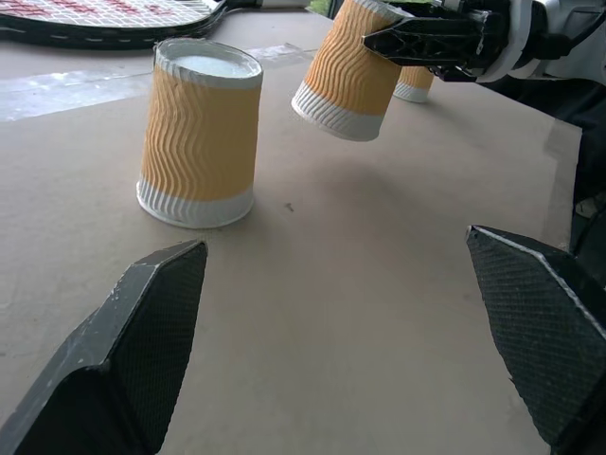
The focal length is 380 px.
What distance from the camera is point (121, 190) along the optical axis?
217mm

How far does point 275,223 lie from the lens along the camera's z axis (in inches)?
9.21

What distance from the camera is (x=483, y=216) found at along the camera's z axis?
0.31 metres

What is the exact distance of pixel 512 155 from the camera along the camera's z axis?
1.420ft

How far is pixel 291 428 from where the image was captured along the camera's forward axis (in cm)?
14.2

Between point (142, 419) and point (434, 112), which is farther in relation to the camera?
point (434, 112)

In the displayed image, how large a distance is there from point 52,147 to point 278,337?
184 mm

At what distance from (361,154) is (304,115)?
0.07 meters

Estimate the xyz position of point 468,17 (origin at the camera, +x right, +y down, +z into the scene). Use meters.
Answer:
(0.108, -0.138, 0.241)

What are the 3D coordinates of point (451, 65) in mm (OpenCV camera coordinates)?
(103, -113, 258)

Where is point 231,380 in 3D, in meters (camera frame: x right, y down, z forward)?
(-0.029, 0.061, 0.149)

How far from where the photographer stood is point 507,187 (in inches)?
14.39

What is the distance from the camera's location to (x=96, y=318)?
0.209 feet

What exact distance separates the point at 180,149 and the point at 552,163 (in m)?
0.45

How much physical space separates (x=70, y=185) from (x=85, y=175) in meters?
0.01

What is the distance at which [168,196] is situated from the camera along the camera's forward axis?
20.6cm

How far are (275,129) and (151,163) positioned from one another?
0.481ft

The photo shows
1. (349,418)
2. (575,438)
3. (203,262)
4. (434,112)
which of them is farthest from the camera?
(434,112)

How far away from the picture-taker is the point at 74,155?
228 millimetres

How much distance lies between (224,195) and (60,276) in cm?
9.0

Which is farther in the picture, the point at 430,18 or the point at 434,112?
the point at 434,112

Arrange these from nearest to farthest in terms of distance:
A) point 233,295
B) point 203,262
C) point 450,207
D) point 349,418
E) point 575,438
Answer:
point 575,438
point 203,262
point 349,418
point 233,295
point 450,207

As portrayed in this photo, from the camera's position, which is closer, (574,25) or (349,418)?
(349,418)
